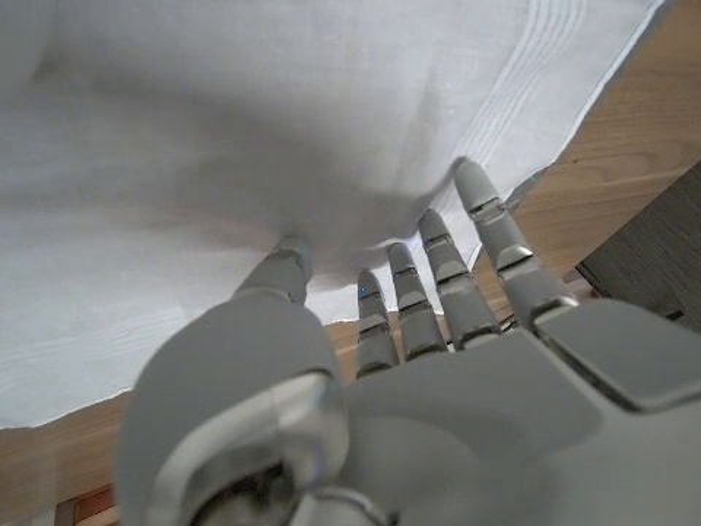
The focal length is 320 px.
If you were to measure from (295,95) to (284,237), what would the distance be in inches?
2.26

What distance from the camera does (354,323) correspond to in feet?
0.80

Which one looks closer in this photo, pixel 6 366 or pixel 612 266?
pixel 6 366

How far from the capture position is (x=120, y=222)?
109 millimetres

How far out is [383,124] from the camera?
0.12 meters

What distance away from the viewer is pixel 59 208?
3.86 inches

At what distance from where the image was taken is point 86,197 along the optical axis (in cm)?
9.9

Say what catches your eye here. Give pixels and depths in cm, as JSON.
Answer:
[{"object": "cloth", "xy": [187, 190], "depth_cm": 11.0}]

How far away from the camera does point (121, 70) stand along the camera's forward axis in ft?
0.26

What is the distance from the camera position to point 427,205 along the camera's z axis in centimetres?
16.3

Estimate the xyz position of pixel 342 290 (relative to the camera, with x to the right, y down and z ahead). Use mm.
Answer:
(-5, 15, 196)

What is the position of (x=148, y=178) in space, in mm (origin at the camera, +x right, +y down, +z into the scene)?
(-62, -24, 102)

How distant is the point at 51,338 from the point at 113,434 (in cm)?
13.0

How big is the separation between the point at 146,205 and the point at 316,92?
64 mm

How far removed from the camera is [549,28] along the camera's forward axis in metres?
0.12

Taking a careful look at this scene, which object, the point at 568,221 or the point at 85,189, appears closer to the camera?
the point at 85,189

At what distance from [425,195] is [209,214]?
3.80 inches

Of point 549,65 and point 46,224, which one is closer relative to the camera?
point 46,224
